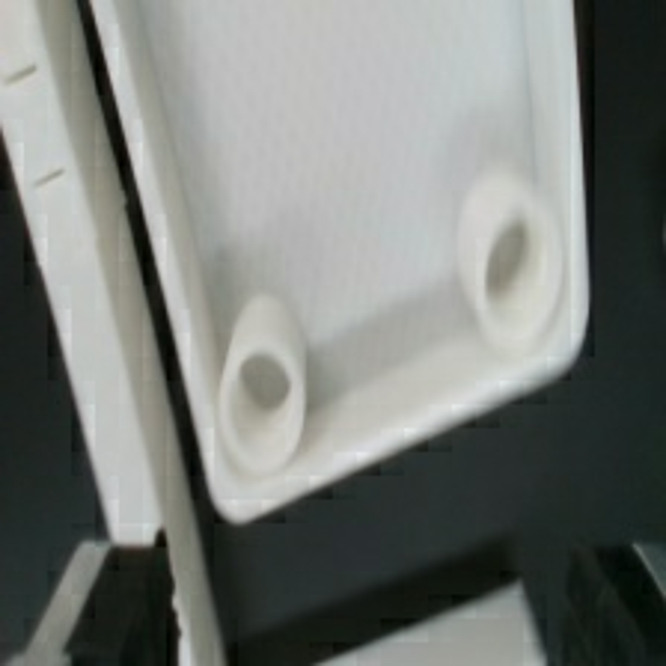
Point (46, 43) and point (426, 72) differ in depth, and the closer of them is point (46, 43).
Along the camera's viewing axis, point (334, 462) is twenty centimetres out.
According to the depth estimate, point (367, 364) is twenty-one centimetres from the camera.
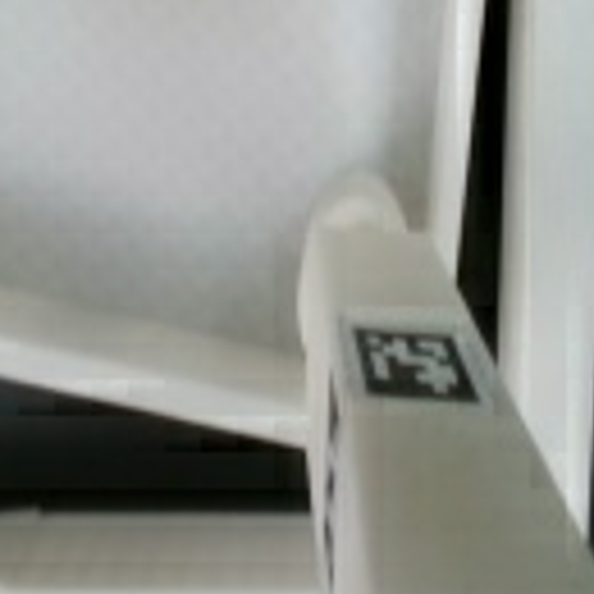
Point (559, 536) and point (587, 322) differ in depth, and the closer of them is point (559, 536).
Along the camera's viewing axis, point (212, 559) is twenty-three centimetres out.
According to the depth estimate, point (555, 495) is ten centimetres from the camera.
